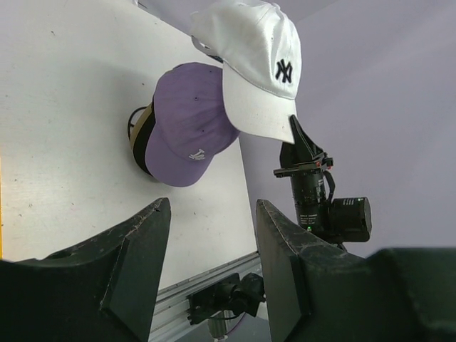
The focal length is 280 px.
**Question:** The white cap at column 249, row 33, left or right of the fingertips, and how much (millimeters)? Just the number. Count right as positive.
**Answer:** 43

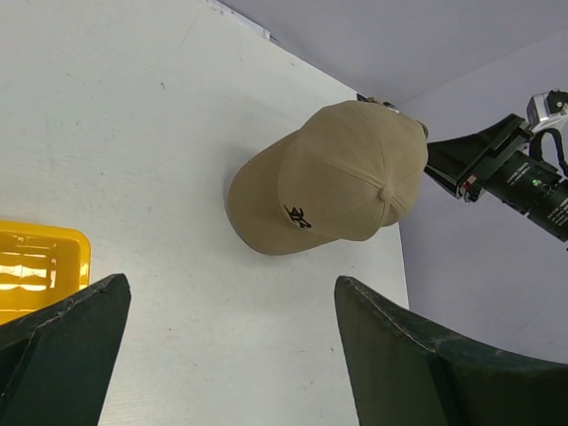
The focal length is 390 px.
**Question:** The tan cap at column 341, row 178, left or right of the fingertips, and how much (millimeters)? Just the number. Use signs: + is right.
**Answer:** 111

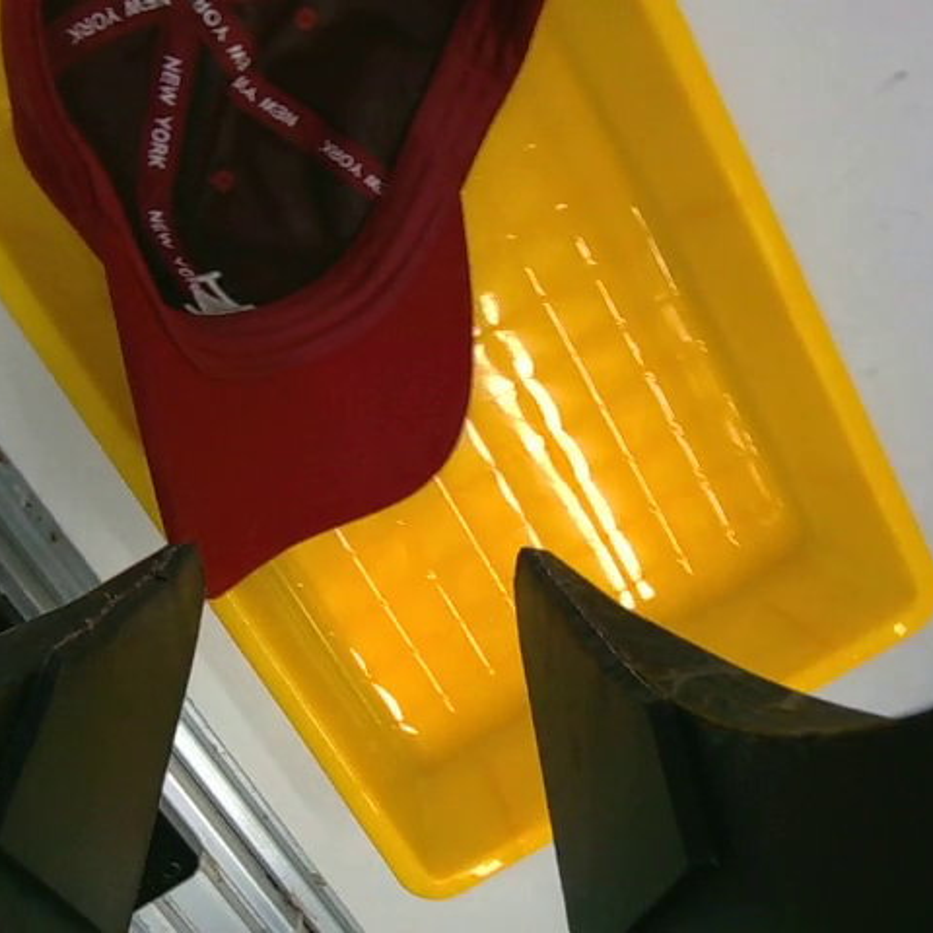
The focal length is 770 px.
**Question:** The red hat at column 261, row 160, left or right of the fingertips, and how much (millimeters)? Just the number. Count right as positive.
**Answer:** -44

